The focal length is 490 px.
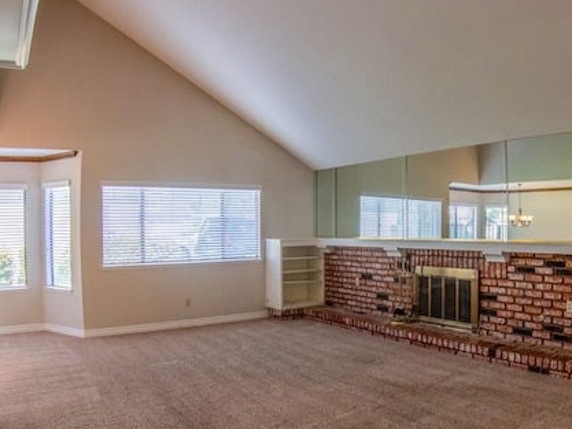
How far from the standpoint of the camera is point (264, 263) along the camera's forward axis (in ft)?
25.5

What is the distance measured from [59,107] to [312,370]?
450 centimetres

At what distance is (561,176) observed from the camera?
481 centimetres

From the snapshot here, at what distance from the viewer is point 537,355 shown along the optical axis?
4.60 meters

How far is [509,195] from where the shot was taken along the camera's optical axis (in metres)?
5.24

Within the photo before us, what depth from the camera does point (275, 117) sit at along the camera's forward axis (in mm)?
7017

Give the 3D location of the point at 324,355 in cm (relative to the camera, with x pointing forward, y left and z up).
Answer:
(541, -43, -156)

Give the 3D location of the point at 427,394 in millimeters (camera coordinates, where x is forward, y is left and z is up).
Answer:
(4081, -1206, -1532)

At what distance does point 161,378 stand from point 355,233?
3.75 m

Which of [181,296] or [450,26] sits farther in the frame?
[181,296]

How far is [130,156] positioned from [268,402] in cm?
412

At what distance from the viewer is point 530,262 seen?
203 inches

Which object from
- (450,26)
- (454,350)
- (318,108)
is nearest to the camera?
(450,26)

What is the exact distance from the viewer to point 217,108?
7.43 m

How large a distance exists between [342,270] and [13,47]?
5.64 meters

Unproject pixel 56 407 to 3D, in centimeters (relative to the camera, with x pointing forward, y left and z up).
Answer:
(410, 183, -156)

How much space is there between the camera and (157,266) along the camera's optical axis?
6969 millimetres

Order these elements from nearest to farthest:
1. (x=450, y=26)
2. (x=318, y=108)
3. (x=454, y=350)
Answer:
(x=450, y=26), (x=454, y=350), (x=318, y=108)

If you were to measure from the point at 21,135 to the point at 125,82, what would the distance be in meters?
1.43

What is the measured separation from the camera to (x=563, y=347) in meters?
4.83

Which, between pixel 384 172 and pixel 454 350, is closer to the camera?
pixel 454 350

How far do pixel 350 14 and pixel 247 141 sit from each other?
3.44m

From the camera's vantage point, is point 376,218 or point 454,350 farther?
point 376,218
